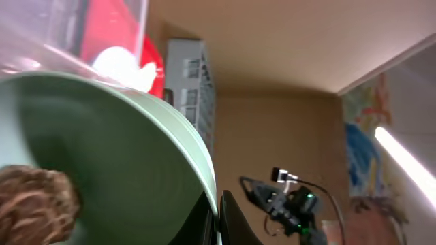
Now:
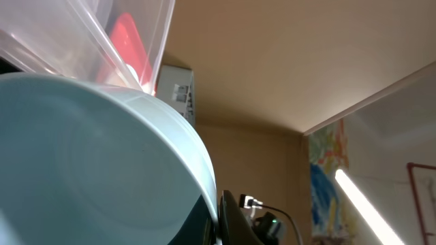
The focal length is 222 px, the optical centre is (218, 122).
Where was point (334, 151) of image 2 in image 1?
[374, 107]
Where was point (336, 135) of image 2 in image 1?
[375, 90]
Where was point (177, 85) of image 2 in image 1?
[187, 59]
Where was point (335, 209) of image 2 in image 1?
[376, 168]
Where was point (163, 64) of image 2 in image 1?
[170, 37]
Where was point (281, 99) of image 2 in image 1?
[307, 58]
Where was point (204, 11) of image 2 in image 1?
out of view
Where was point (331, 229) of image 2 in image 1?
[372, 188]
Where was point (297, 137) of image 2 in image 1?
[329, 98]
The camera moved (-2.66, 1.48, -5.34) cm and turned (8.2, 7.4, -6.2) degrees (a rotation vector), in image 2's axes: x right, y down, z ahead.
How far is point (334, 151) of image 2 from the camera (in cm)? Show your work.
Same point in image 1: (374, 107)
Lens distortion: small
Without the rotation = (374, 107) rotated by (-8.2, -7.4, 6.2) degrees = (334, 153)
Parallax in y = 153 - 151 = 2 px, too small to triangulate
Estimated depth ≈ 252.8 cm
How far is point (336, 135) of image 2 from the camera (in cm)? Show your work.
Same point in image 1: (375, 90)
Lens distortion: small
Without the rotation = (375, 90) rotated by (-8.2, -7.4, 6.2) degrees = (335, 137)
Parallax in y = 137 - 135 = 2 px, too small to triangulate
Estimated depth ≈ 256.6 cm
